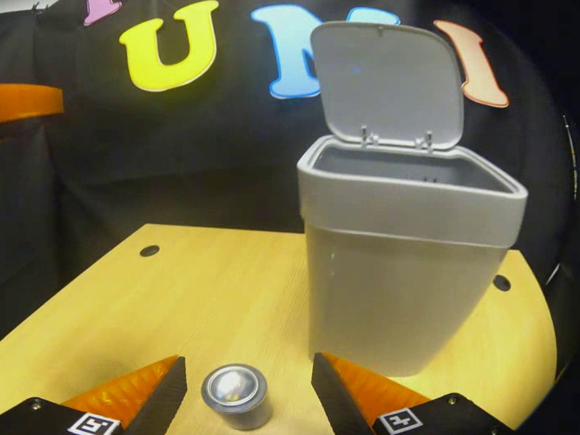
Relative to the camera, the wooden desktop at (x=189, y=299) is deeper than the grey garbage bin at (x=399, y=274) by 21.4 cm.
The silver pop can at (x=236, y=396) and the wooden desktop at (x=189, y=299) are 28.7 cm apart.
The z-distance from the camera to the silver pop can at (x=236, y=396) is 17.0 cm.
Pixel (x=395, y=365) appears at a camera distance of 27.4 cm.
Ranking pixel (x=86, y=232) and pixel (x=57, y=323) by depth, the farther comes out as pixel (x=86, y=232).
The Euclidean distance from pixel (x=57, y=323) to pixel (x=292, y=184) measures 62.7 cm.
